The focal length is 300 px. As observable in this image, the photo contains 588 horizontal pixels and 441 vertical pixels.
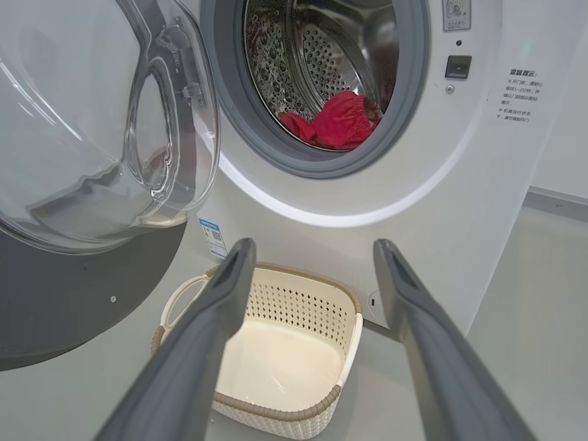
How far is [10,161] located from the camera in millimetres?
184

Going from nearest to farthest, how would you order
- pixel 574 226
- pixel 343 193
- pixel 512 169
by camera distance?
pixel 512 169 < pixel 343 193 < pixel 574 226

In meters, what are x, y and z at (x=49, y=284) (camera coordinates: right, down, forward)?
(-0.188, 0.049, 0.230)

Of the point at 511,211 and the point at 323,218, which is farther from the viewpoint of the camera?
the point at 323,218

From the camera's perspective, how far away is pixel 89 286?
268mm

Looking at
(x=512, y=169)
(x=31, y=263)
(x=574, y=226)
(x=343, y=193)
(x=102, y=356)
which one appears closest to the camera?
(x=31, y=263)

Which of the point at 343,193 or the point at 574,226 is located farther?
the point at 574,226

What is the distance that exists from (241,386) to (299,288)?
0.185 m

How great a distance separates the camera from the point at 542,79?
0.239 metres

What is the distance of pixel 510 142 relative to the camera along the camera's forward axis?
27.7 centimetres

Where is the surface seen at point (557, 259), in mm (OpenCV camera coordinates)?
(619, 92, 674)

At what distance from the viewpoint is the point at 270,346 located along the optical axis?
0.554m

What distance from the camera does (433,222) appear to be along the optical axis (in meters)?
0.367

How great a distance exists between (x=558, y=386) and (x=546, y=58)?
1.671ft

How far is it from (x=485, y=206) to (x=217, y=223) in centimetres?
49.0

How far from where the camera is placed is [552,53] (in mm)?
227

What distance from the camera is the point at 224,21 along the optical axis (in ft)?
1.368

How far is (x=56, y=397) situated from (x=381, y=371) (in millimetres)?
556

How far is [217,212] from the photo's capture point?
61.9cm

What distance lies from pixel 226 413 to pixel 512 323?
535 mm

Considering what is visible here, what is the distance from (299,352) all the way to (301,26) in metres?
0.690

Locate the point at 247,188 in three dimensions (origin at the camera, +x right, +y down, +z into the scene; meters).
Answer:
(-0.083, -0.056, 0.537)

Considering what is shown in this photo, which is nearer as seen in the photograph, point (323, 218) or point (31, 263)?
point (31, 263)
